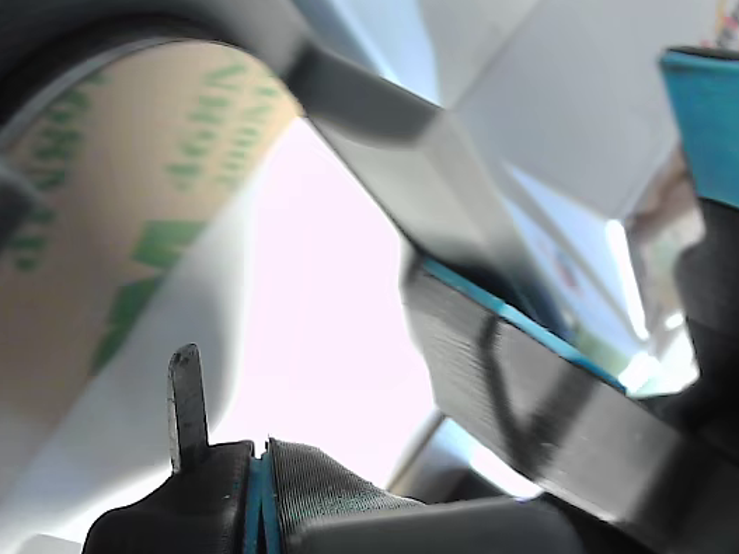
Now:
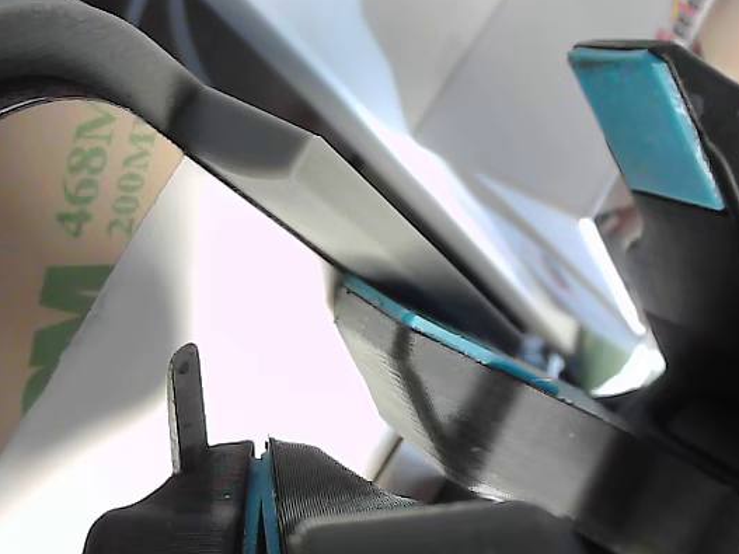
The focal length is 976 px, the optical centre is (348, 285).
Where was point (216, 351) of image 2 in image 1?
[291, 324]
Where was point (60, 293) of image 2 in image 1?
[153, 248]
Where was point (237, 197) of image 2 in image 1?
[338, 163]
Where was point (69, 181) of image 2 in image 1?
[187, 130]
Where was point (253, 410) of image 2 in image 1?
[313, 388]
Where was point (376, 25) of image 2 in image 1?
[425, 4]
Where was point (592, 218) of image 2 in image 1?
[621, 219]
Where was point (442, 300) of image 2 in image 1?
[520, 292]
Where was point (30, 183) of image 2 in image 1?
[146, 126]
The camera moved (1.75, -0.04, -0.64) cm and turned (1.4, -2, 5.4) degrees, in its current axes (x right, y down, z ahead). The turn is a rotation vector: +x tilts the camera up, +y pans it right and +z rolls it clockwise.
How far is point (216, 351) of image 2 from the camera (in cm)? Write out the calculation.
Match in image 1: (291, 324)
Lens distortion: small
Without the rotation = (291, 324) rotated by (-1.4, 2, -5.4) degrees = (330, 351)
Parallax in x = 330 - 216 = 114 px
Pixels from centre = 330 - 348 = -18 px
Depth = (focal length · move right - pixels from centre · move ahead) / parallax = (976 · 1.75 - (-18) · (-0.64)) / 114 = (1708 - 11.52) / 114 = 1696.48 / 114 = 14.9 cm
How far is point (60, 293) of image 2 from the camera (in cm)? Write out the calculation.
Match in image 1: (153, 248)
Lens distortion: too large to triangulate
Depth ≈ 11.6 cm
